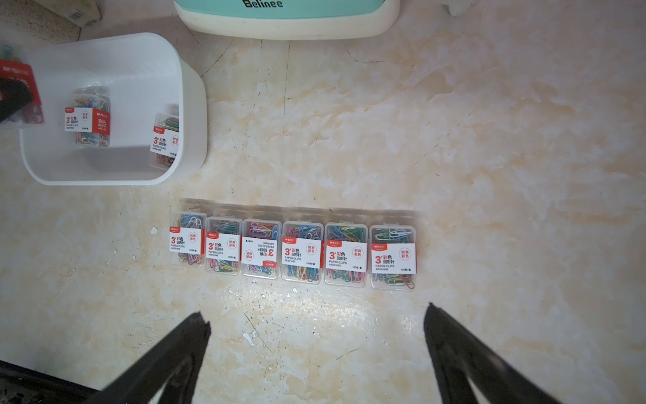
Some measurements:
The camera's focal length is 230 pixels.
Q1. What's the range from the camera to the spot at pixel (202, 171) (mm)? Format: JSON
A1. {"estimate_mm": 326}

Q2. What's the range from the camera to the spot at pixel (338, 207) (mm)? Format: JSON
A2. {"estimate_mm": 294}

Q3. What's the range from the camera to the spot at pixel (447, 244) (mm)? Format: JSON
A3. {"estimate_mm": 272}

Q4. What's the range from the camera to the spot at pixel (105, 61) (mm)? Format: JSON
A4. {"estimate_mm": 303}

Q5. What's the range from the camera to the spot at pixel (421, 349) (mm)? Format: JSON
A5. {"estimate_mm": 282}

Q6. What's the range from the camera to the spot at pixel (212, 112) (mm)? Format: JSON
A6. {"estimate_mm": 320}

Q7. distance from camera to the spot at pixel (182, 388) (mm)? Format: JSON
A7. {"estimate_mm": 80}

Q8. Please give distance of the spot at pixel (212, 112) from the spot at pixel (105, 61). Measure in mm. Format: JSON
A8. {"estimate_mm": 149}

